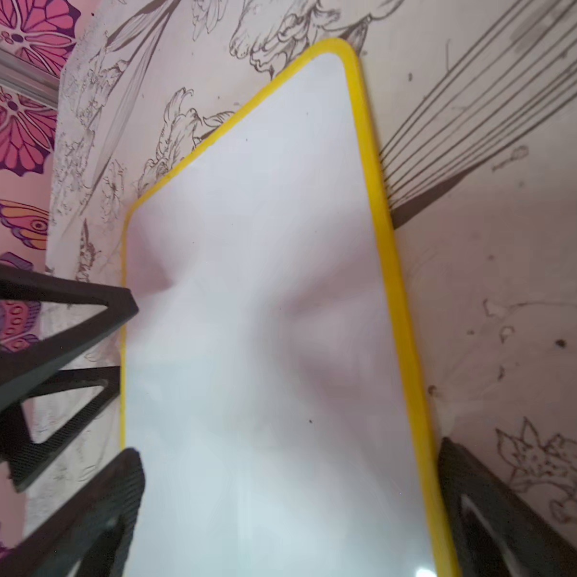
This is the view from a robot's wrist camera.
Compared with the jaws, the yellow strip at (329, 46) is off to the right.
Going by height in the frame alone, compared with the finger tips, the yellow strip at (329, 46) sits higher.
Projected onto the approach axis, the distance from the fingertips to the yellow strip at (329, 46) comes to 0.11 metres.
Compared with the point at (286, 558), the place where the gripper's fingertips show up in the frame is higher.
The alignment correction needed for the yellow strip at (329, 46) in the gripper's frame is 0.02 metres right and 0.11 metres up.
